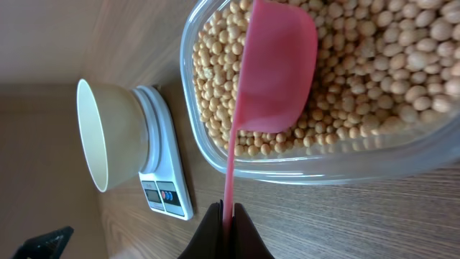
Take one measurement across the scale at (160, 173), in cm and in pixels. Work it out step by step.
True size ≈ 21.5 cm
Edge pixels: (140, 86), (171, 216)
Size in pixels = √((171 − 140)² + (216 − 86)²) = 134 px
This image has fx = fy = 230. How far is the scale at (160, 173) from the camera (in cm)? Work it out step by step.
Distance from the camera = focal length × true size / size in pixels = 230 × 21.5 / 134 = 36.9 cm
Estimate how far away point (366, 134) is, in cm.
11.1
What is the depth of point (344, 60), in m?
0.116
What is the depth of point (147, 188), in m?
0.429
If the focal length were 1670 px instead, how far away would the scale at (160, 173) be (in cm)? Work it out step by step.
Distance from the camera = focal length × true size / size in pixels = 1670 × 21.5 / 134 = 267.9 cm
